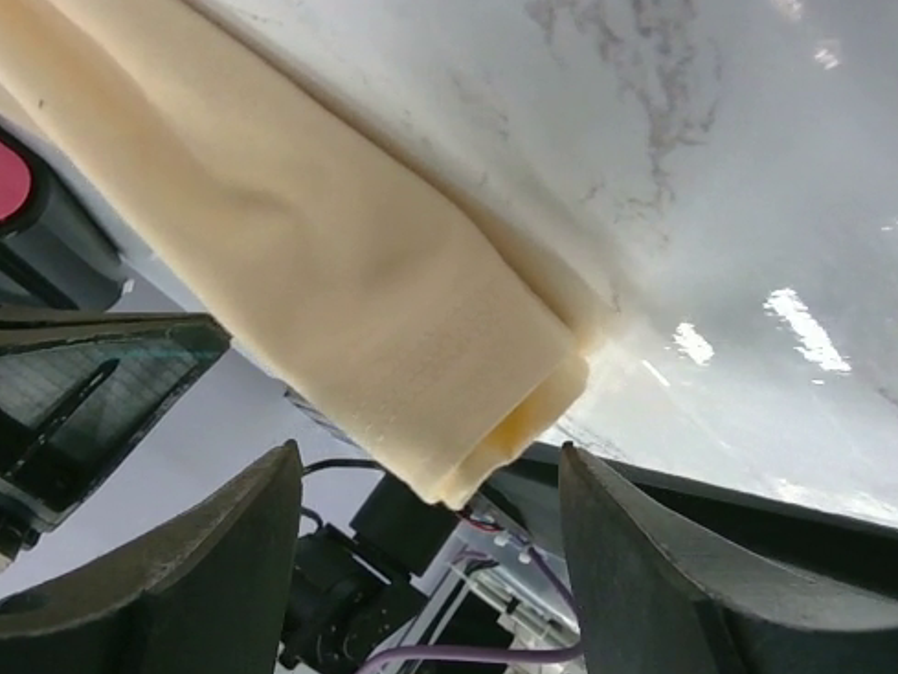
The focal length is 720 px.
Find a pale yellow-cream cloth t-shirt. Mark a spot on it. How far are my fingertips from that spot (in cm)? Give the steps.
Where the fingertips would meet: pixel (427, 458), depth ≈ 14.9 cm
Pale yellow-cream cloth t-shirt: pixel (333, 259), depth ≈ 15.2 cm
Forward = object depth - fingertip depth = 15.2 - 14.9 = 0.3 cm
Right of the fingertips ≈ -2.0 cm
Down from the fingertips ≈ -4.2 cm
Total distance = sqrt(forward^2 + right^2 + down^2) = sqrt(0.3^2 + (-2.0)^2 + (-4.2)^2) = 4.7 cm
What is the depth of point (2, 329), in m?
0.23
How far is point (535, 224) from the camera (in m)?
0.14
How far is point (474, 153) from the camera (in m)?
0.13
